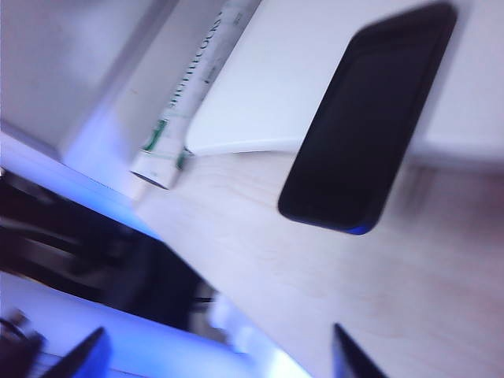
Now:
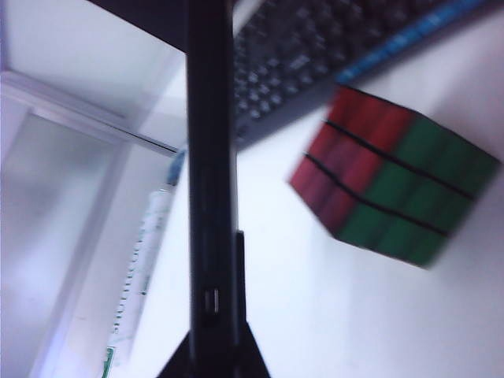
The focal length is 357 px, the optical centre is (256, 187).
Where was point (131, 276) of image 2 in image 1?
[196, 61]
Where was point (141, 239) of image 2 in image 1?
[215, 28]
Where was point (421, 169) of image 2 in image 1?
out of view
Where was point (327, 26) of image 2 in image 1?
out of view
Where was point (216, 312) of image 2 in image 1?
moved
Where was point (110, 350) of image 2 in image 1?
[163, 122]
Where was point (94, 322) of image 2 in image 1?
[144, 101]
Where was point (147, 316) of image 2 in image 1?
[220, 87]
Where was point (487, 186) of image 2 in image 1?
out of view
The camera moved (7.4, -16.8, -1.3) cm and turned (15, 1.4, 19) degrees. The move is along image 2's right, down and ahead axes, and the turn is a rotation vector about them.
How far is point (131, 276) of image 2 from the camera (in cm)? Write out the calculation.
Same point in image 1: (196, 61)
Lens distortion: small
Without the rotation = (196, 61) rotated by (-15, -1.4, -19) degrees = (169, 183)
Disparity in y = 183 − 276 = -93 px
Pixels from centre = 183 − 187 = -4 px
Depth = (focal length × move down − pixels from centre × move ahead) / disparity = (357 × (-16.8) − (-4) × (-1.3)) / (-93) = (-5997.6 − 5.2) / (-93) = -6002.8 / (-93) = 64.5 cm
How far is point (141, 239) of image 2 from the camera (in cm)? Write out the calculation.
Same point in image 1: (215, 28)
Lens distortion: small
Without the rotation = (215, 28) rotated by (-15, -1.4, -19) degrees = (178, 150)
Disparity in y = 150 − 239 = -89 px
Pixels from centre = 150 − 187 = -37 px
Depth = (focal length × move down − pixels from centre × move ahead) / disparity = (357 × (-16.8) − (-37) × (-1.3)) / (-89) = (-5997.6 − 48.1) / (-89) = -6045.7 / (-89) = 67.9 cm
